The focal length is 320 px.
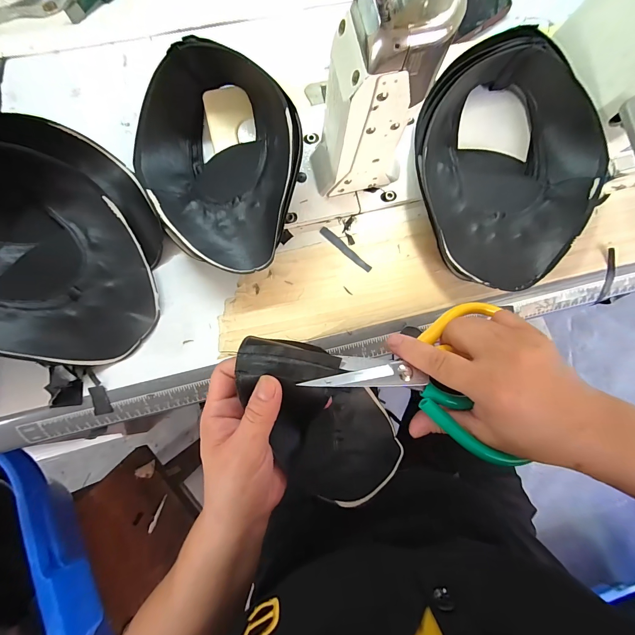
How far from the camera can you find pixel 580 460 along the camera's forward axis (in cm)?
20.0

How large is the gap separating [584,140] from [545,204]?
0.08m

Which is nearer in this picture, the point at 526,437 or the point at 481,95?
the point at 526,437

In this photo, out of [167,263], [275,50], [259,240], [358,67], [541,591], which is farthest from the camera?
[275,50]

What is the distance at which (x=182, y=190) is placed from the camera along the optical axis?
0.35 metres

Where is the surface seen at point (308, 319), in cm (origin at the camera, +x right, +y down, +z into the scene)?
(-0.9, 0.2, 33.6)

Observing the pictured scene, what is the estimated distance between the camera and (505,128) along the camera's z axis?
0.38 metres

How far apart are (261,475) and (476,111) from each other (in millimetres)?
439

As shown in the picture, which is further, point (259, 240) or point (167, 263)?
point (167, 263)

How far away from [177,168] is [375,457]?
1.312 ft

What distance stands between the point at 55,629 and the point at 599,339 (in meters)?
1.46

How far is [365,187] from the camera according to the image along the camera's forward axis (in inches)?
13.69

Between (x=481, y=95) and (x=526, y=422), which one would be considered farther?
(x=481, y=95)

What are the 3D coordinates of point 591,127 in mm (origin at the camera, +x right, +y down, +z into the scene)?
(274, -190, 322)

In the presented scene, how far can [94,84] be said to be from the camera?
41.3cm

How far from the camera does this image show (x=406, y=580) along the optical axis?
0.622ft

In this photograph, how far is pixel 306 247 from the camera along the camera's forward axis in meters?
0.35

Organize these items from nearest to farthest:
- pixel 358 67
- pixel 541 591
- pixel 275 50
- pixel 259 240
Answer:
pixel 541 591 < pixel 358 67 < pixel 259 240 < pixel 275 50

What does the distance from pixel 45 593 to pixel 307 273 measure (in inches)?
18.52

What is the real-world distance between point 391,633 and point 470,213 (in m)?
0.34

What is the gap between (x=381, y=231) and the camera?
35.9cm

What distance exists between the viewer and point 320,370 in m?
0.23

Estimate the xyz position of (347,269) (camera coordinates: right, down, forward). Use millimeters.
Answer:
(32, -52, 348)
